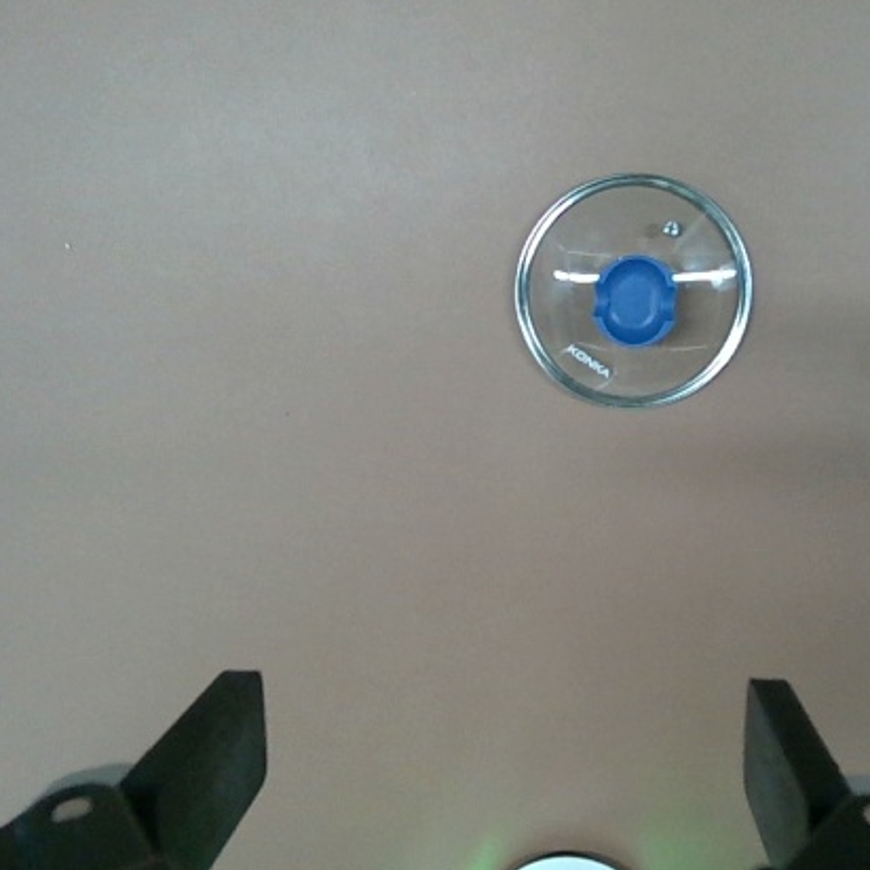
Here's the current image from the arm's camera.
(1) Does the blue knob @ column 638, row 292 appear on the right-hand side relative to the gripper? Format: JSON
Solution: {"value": true}
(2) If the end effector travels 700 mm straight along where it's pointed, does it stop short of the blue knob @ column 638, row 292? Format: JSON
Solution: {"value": false}
